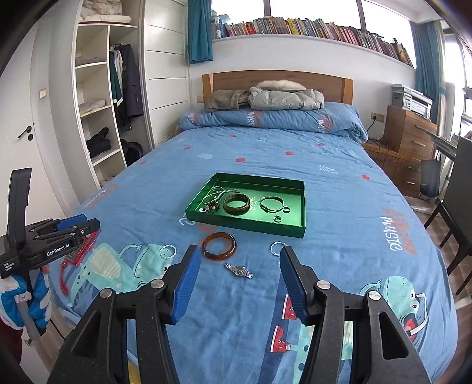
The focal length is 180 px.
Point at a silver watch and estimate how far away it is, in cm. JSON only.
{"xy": [239, 270], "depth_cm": 33.5}
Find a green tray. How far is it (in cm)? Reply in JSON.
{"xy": [244, 226], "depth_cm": 42.5}
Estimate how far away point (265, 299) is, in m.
0.286
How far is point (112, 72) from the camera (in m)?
0.884
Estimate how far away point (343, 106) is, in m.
1.242
